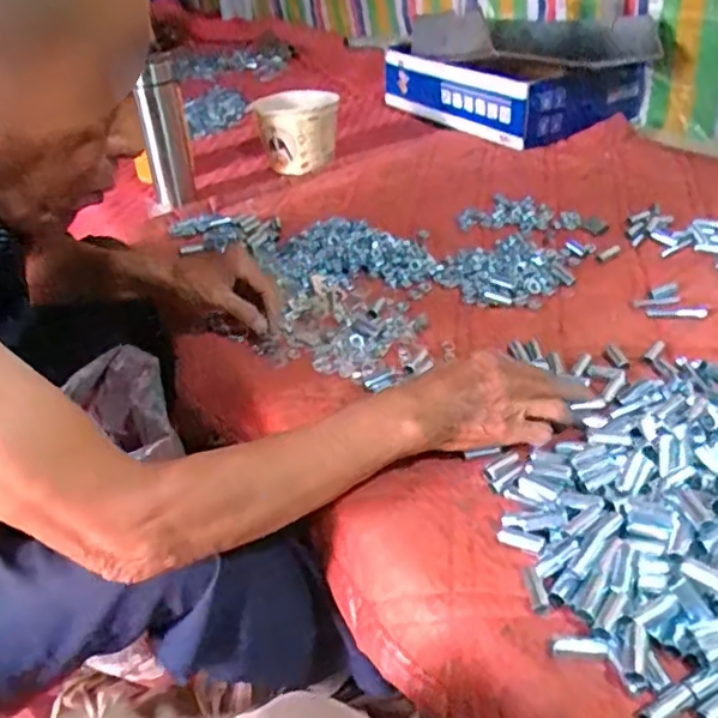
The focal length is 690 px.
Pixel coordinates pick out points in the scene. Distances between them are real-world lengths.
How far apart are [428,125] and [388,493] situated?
3.148ft

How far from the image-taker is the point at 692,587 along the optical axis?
45.5cm

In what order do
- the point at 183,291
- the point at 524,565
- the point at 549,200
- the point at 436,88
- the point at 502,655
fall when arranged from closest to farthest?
the point at 502,655, the point at 524,565, the point at 183,291, the point at 549,200, the point at 436,88

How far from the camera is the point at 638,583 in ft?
1.534

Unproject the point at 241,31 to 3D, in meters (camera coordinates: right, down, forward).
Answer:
(-0.342, -0.952, 1.985)

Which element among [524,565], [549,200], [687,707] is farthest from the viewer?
[549,200]

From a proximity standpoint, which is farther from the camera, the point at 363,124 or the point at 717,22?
the point at 363,124

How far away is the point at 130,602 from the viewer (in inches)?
21.62

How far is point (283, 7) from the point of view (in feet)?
8.006

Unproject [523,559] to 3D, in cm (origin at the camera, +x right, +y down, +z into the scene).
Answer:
(12.1, 14.8, 51.7)

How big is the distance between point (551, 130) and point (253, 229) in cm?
55.8

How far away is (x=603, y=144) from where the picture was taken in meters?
1.163

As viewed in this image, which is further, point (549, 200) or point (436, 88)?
point (436, 88)

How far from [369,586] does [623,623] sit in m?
0.188

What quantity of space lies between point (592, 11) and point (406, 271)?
737 millimetres

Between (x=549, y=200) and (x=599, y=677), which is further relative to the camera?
(x=549, y=200)

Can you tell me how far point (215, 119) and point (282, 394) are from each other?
1.187 metres

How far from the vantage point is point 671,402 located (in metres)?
0.618

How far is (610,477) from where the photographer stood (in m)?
0.548

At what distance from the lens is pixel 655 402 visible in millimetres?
629

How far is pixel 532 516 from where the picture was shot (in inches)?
20.89

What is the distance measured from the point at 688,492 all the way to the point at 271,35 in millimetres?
1933

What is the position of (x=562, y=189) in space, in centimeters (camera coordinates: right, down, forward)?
(31.4, -26.1, 106.6)
